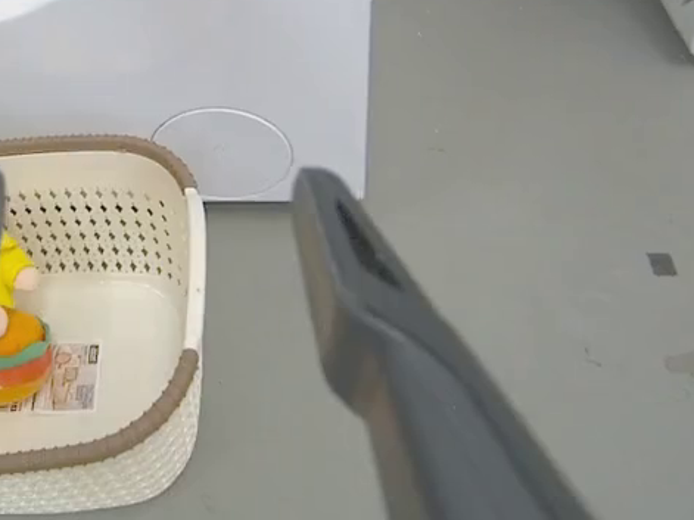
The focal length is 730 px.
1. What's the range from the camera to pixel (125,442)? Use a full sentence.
The distance from the camera to pixel (125,442) is 38.0 cm.
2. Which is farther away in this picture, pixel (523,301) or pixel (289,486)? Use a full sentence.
Of pixel (523,301) and pixel (289,486), the one with the larger depth is pixel (523,301).
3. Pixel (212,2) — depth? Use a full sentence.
The distance between the lens and pixel (212,2) is 44.6 cm.
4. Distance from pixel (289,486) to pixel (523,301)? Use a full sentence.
Taking depth into account, pixel (523,301) and pixel (289,486) are 22.7 cm apart.
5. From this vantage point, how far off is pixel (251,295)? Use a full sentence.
The depth of pixel (251,295) is 60.5 cm.
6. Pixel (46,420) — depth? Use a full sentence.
Pixel (46,420) has a depth from the camera of 52.7 cm.
